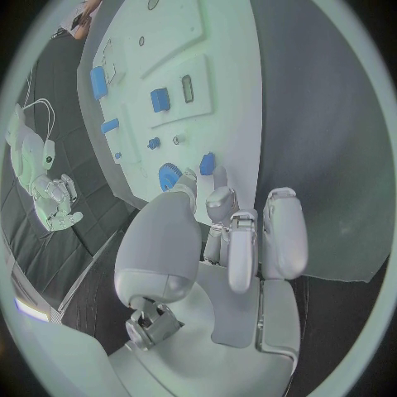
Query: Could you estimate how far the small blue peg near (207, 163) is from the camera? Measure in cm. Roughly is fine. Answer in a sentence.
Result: Relative to the camera, the small blue peg near (207, 163) sits at a depth of 13 centimetres.
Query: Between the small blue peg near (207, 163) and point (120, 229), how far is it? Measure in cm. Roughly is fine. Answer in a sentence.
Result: From point (120, 229) to the small blue peg near (207, 163) it is 156 centimetres.
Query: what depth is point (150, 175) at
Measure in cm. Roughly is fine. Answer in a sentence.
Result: Point (150, 175) sits 24 centimetres from the camera.
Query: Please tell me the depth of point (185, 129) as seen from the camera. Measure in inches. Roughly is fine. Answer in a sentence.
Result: Point (185, 129) sits 5 inches from the camera.
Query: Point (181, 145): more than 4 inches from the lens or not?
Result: Yes.
